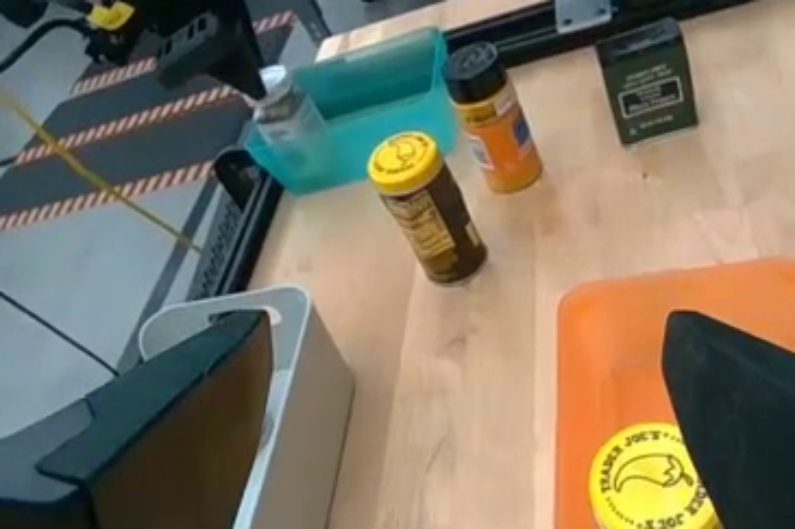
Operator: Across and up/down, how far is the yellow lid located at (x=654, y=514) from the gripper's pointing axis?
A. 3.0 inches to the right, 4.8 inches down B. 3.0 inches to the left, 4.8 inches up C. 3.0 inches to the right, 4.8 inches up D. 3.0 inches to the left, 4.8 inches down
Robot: A.
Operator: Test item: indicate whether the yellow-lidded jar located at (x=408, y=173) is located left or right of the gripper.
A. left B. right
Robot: A.
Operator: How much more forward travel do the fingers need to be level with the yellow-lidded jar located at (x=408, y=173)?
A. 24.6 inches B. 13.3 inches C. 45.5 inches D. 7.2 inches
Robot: B.
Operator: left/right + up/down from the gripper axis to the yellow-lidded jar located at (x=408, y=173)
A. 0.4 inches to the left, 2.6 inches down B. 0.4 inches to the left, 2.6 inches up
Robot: A.
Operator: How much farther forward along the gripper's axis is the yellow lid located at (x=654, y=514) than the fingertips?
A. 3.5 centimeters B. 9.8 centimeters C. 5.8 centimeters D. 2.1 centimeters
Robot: B.
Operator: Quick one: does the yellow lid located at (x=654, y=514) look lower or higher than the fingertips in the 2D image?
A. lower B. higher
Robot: A.
